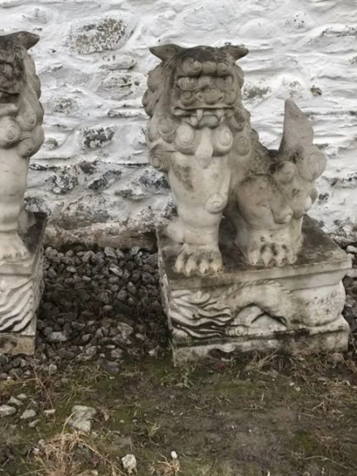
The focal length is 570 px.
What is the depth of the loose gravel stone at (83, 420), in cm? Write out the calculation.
Edges: (85, 405), (77, 430)
True size ≈ 9.0 cm
Apparent size = √((85 - 77)² + (430 - 405)²) = 26 px
Depth = focal length · true size / apparent size = 570 · 9.0 / 26 = 197.3 cm
